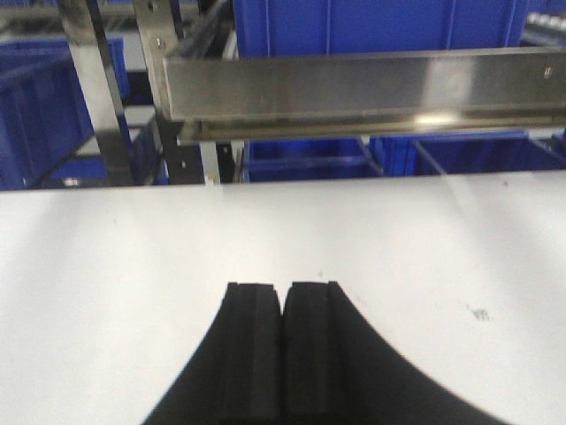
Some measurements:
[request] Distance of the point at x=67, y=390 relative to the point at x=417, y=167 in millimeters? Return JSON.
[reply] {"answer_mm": 1046}
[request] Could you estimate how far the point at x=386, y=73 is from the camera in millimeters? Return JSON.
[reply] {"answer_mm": 507}
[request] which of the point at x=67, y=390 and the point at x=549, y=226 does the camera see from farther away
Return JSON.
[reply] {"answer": "point at x=549, y=226"}
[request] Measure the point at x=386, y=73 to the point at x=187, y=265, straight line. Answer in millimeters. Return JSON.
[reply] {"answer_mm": 313}
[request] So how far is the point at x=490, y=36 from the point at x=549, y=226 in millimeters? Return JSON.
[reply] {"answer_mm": 235}
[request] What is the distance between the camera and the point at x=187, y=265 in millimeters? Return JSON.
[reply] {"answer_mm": 476}
